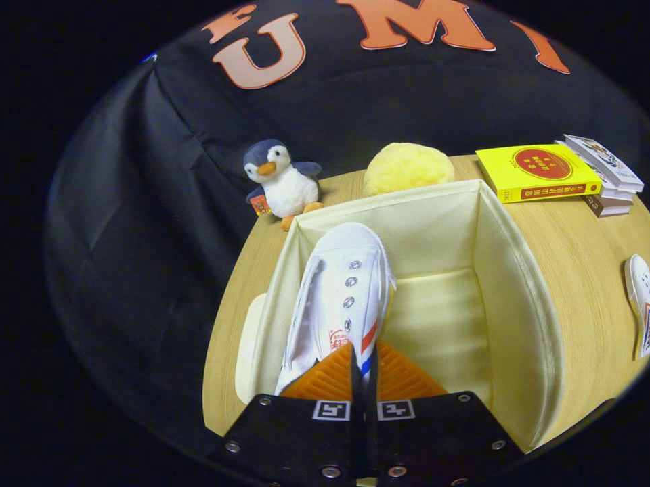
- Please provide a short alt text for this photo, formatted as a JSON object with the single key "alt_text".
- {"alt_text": "Wrist-camera view of a gripper at an open fabric bin with a shoe, on a table with plush toys and books."}
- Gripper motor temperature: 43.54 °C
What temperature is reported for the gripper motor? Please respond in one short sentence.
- The gripper motor temperature is 43.54 °C.
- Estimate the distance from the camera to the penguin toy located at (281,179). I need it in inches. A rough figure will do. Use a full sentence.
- From the look of it, the penguin toy located at (281,179) is 18 inches from the camera.
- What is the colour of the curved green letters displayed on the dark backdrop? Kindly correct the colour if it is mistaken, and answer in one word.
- Orange
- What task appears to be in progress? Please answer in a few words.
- Moving a shoe into or out of a bin
